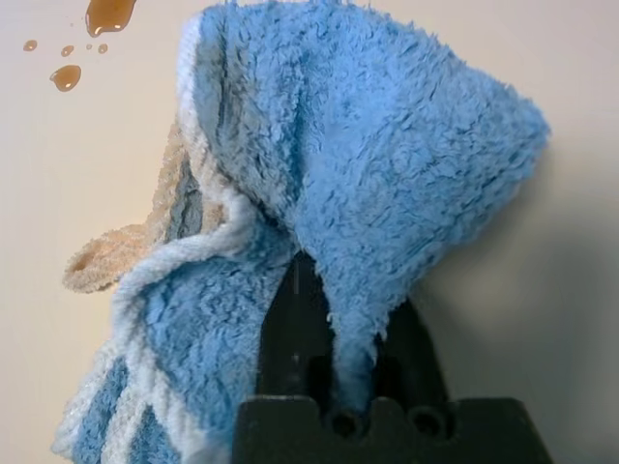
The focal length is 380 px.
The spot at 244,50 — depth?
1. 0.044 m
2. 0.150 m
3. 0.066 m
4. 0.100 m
4. 0.100 m
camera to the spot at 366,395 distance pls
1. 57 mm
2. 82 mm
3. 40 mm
2. 82 mm
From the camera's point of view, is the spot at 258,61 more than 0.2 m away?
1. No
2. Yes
1. No
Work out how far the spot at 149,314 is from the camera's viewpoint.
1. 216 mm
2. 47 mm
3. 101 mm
3. 101 mm
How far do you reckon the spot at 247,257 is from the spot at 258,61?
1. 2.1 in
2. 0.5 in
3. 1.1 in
1. 2.1 in
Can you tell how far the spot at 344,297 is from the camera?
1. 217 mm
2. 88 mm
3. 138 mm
2. 88 mm
